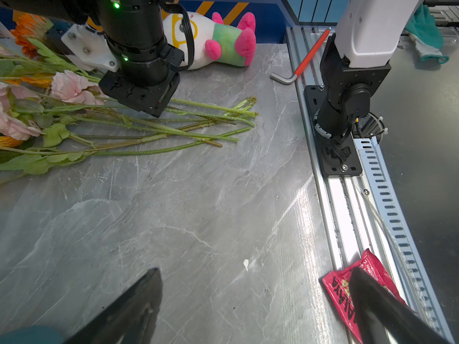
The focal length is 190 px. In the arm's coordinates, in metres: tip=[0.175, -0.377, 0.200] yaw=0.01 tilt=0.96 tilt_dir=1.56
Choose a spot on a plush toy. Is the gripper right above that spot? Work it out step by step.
Plush toy: at (224, 43)
Where the gripper would land: (250, 279)
Error right in the image ≈ -0.054 m
Error up in the image ≈ 0.383 m
Image right, in the arm's axes = (cos(yaw), sin(yaw)) = (cos(0.01), sin(0.01)) = (1.000, 0.010)
Image up, in the arm's axes = (-sin(yaw), cos(yaw)) = (-0.010, 1.000)
Move = error right × image right + error up × image up = -0.054 × (1.000, 0.010) + 0.383 × (-0.010, 1.000) = (-0.058, 0.382) m
Goal = tip + move = (0.175, -0.377) + (-0.058, 0.382) = (0.117, 0.005) m
Distance to move = √((-0.058)² + 0.382²) = 0.386 m
Lined up (within 0.02 m)? 0.386 ≥ 0.02, so no
